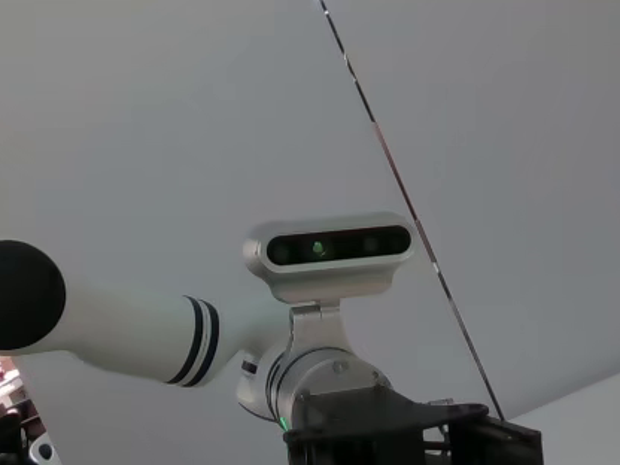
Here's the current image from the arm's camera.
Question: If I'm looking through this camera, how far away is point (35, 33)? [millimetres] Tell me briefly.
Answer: Roughly 840 mm from the viewpoint.

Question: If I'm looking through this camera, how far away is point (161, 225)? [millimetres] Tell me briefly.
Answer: Roughly 856 mm from the viewpoint.

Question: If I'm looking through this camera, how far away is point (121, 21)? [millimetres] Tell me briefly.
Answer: Roughly 842 mm from the viewpoint.

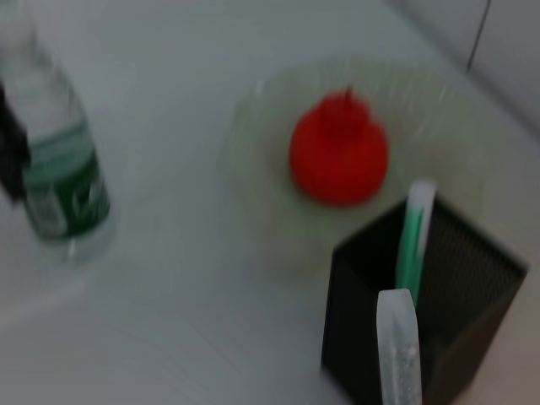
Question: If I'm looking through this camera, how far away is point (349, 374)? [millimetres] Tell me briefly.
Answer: Roughly 324 mm from the viewpoint.

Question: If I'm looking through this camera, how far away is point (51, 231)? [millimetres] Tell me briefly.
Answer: Roughly 377 mm from the viewpoint.

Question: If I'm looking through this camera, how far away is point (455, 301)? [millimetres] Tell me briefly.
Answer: Roughly 271 mm from the viewpoint.

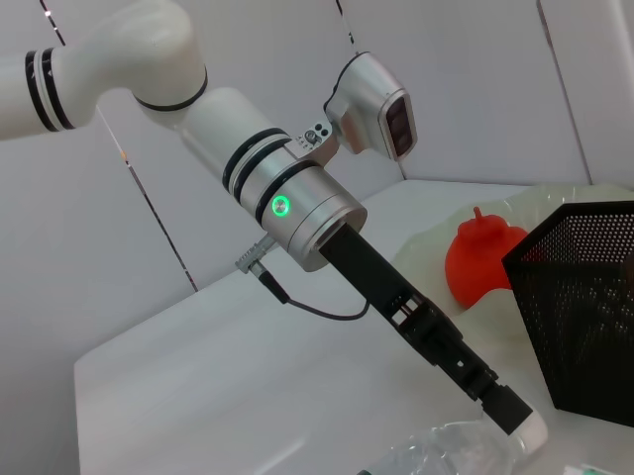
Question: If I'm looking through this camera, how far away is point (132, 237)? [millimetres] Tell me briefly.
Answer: Roughly 888 mm from the viewpoint.

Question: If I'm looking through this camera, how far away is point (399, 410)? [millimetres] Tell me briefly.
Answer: Roughly 453 mm from the viewpoint.

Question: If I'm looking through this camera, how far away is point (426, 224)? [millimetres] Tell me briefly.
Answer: Roughly 797 mm from the viewpoint.

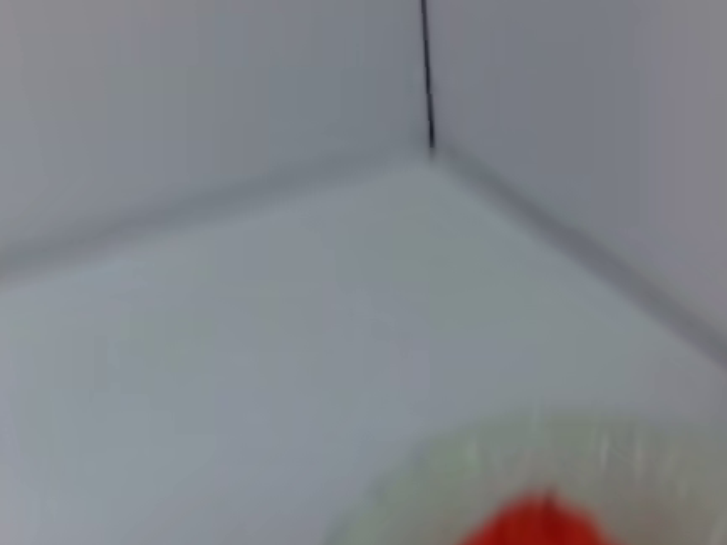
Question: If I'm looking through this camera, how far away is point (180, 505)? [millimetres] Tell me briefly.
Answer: Roughly 523 mm from the viewpoint.

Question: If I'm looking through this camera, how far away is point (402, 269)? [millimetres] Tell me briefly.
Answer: Roughly 688 mm from the viewpoint.

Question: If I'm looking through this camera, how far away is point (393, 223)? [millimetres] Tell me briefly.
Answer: Roughly 741 mm from the viewpoint.

